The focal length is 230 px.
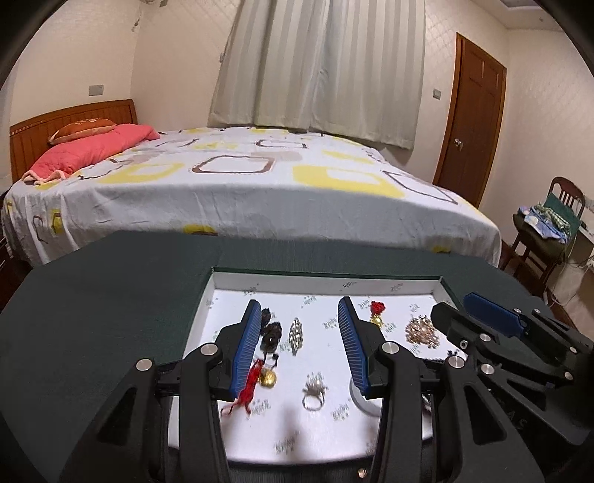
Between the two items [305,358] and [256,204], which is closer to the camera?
[305,358]

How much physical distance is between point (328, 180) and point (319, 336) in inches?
14.15

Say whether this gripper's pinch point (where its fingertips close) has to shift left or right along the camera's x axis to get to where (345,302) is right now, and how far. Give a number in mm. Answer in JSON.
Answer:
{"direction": "right", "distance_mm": 24}

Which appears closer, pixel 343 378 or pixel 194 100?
pixel 343 378

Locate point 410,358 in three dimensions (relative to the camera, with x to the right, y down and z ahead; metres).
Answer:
(0.040, 0.040, 0.069)

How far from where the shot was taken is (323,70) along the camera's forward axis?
1.337 m

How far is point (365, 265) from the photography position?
15.58 inches

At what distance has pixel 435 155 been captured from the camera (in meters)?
1.753

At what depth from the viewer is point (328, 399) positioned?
178mm

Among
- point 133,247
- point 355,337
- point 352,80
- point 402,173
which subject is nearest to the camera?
point 355,337

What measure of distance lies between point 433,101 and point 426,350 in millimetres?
2157

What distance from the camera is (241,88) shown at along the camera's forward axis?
138.0 centimetres

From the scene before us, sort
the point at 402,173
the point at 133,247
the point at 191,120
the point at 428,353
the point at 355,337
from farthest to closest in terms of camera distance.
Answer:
the point at 191,120 → the point at 402,173 → the point at 133,247 → the point at 428,353 → the point at 355,337

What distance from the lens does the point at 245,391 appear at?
0.169 meters

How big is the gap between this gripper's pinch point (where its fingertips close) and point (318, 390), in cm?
11.4

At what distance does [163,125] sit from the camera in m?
1.504

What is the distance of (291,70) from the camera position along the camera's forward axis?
1310 mm

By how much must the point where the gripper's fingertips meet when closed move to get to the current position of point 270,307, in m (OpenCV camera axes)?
(-0.036, 0.036, 0.139)

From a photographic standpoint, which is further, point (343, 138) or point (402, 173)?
point (343, 138)

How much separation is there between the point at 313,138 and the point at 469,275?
4.195 ft

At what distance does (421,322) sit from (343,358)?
0.423 feet

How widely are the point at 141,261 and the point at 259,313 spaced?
0.329 meters

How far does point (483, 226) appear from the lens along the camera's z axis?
485 millimetres

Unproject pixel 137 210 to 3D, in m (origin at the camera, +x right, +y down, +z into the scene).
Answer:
(-0.380, -0.089, 0.425)

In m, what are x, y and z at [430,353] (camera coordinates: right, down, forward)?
(0.158, 0.127, 0.223)

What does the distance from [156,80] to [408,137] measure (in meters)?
2.261

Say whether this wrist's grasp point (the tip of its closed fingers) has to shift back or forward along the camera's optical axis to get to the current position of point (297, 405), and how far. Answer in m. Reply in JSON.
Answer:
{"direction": "forward", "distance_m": 0.040}
